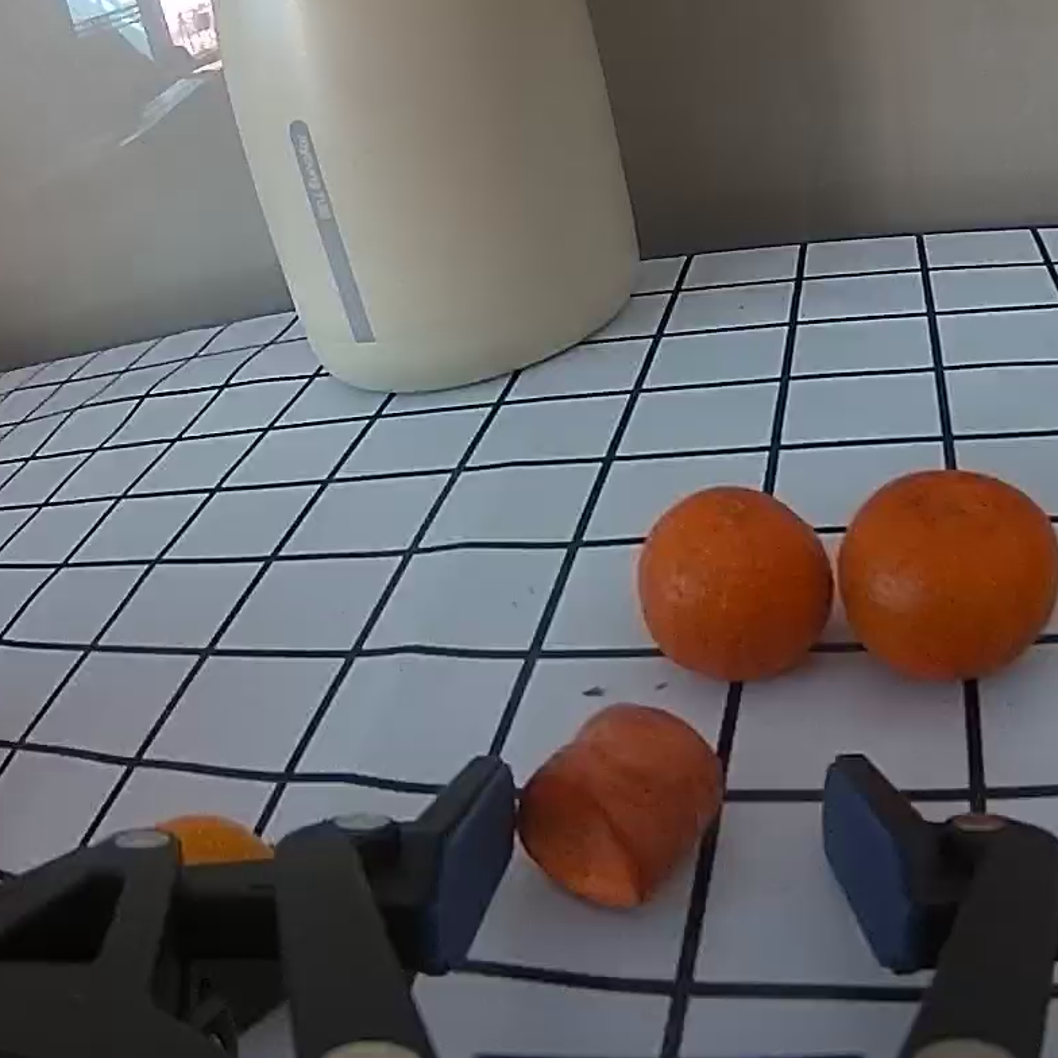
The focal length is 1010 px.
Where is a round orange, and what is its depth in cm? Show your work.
Position in the image: (946, 562)
Edge pixels: (950, 471), (950, 678)
Size in the image = 678 - 471 = 207 px
Actual size: about 3.9 cm
Distance from the camera = focal length * actual size / size in the image = 1010 * 3.9 / 207 = 19.0 cm
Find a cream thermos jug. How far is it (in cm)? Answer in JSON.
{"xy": [413, 74], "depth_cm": 28.5}
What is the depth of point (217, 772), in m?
0.210
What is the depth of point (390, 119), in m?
0.290
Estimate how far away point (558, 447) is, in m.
0.301
